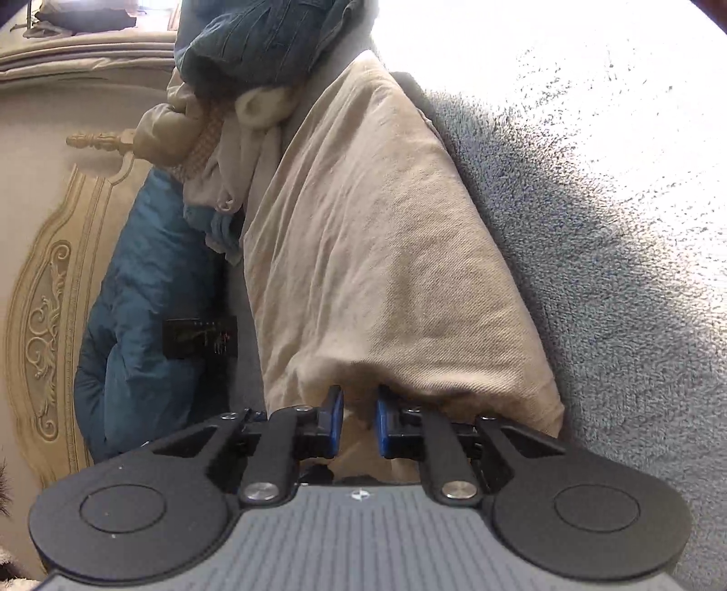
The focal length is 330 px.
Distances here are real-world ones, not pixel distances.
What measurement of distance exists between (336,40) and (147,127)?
433 mm

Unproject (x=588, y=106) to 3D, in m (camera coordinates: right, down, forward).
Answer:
(0.085, -0.077, 0.088)

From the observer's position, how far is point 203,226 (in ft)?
1.85

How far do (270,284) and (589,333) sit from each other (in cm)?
23.3

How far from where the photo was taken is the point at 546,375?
98 mm

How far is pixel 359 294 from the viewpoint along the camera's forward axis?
5.53 inches

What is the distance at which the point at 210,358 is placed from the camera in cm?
66.8

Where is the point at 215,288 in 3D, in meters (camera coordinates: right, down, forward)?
(-0.305, -0.050, 0.668)

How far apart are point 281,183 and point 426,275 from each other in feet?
0.59

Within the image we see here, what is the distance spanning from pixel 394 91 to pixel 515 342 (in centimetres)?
15.2

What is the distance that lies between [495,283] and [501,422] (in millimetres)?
48

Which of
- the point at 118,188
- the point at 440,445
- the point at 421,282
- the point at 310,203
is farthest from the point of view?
the point at 118,188

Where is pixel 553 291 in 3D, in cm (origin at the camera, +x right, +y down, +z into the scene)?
(7.0, -0.8, 10.9)

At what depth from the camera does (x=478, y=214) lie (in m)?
0.14

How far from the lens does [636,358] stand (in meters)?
0.08

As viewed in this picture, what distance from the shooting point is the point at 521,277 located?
0.12m

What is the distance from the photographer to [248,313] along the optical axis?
0.52 meters

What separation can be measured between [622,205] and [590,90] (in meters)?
0.05

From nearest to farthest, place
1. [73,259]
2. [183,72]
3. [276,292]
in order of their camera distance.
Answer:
[276,292] → [183,72] → [73,259]

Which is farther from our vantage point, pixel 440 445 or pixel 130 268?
pixel 130 268

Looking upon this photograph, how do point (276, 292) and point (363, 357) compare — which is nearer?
point (363, 357)

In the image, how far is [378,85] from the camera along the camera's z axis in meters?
0.17

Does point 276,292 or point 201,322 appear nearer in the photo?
point 276,292
